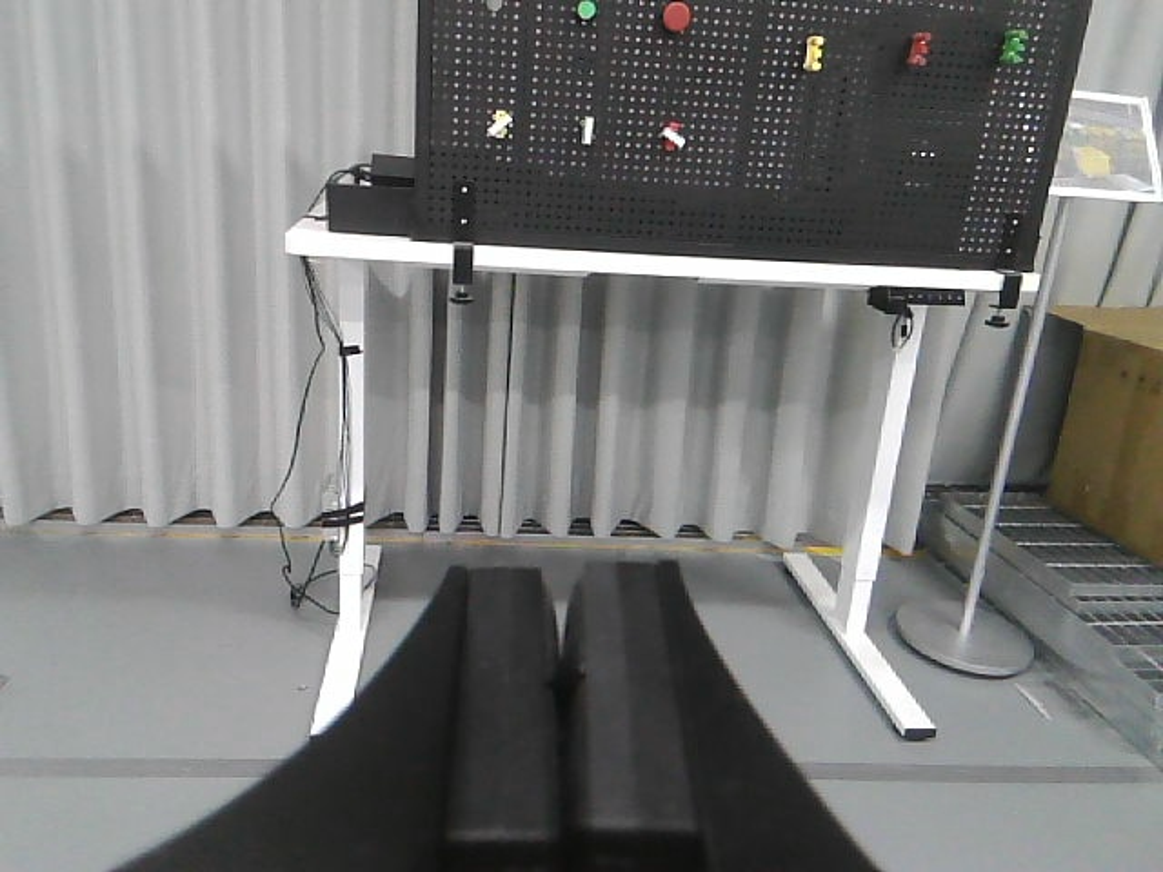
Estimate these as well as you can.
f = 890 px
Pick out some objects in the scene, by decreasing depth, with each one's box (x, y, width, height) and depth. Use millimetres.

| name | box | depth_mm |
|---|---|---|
| cardboard box | [1049, 307, 114, 258] | 2047 |
| black cable | [269, 258, 71, 356] | 2006 |
| white metal stand | [785, 307, 151, 432] | 1918 |
| white metal stand | [896, 200, 173, 478] | 1913 |
| gray corrugated curtain | [0, 0, 1163, 547] | 1905 |
| white metal stand | [311, 260, 69, 476] | 1711 |
| black cable | [890, 309, 24, 42] | 1671 |
| black clamp | [985, 213, 42, 116] | 1425 |
| black pegboard | [416, 0, 674, 269] | 1352 |
| red push pin | [661, 120, 26, 33] | 1303 |
| black clamp | [449, 182, 27, 123] | 1303 |
| green push pin | [999, 29, 30, 36] | 1290 |
| red push pin | [907, 33, 25, 36] | 1280 |

